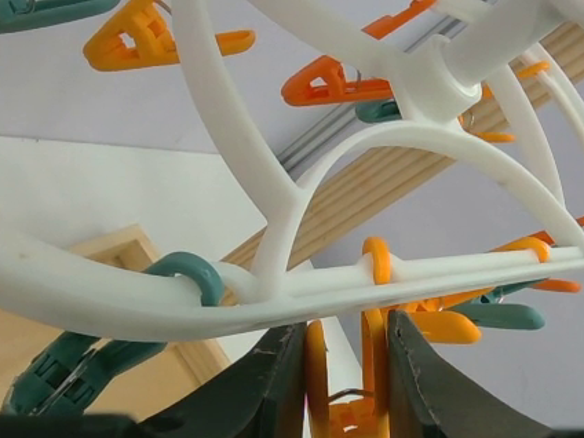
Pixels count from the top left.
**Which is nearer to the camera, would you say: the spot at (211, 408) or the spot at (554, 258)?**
spot at (211, 408)

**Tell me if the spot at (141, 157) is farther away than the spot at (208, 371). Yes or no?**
Yes

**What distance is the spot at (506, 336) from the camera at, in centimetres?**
78.7

